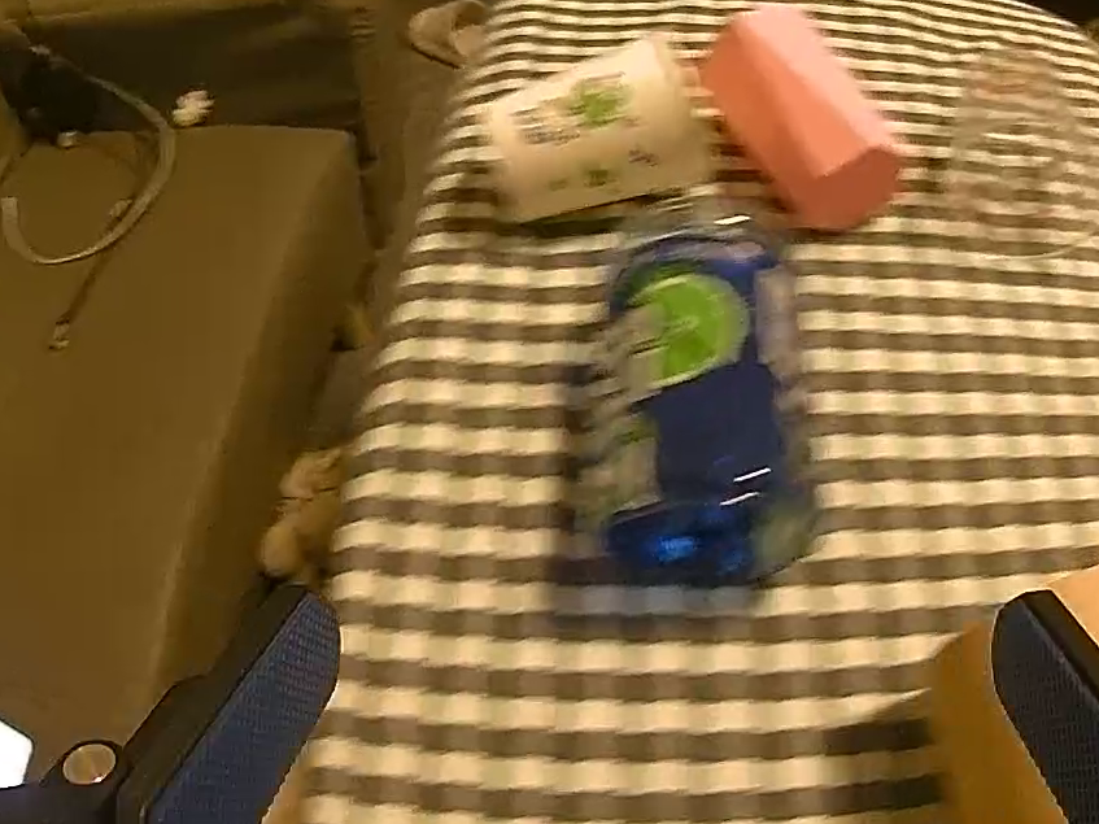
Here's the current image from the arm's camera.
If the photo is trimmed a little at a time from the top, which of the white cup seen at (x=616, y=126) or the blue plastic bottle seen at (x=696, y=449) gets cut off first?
the white cup
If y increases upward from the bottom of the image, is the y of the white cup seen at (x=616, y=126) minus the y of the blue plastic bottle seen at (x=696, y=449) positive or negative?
positive
